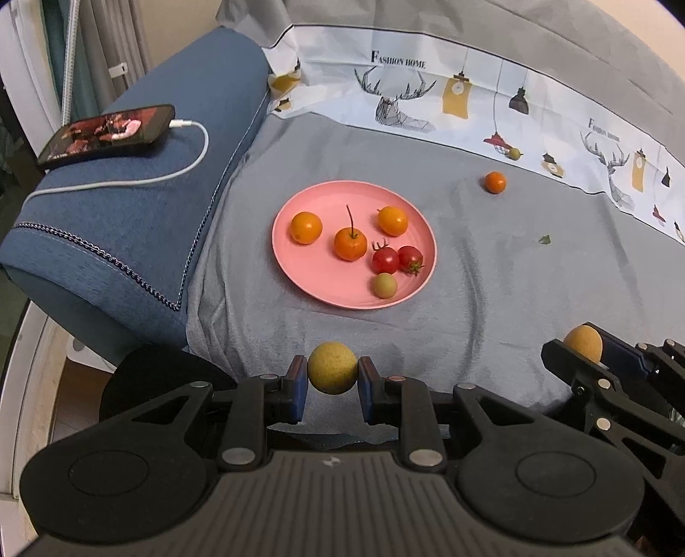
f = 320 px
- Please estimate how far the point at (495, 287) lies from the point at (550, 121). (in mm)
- Roughly 564 millimetres in a straight line.
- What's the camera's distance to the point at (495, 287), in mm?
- 375 millimetres, roughly.
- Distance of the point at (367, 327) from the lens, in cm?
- It's 33.6 centimetres away.
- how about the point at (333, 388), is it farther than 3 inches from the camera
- yes
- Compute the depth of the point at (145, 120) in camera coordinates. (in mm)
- Around 251 millimetres.
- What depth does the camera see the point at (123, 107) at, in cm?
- Looks like 28.8 centimetres.
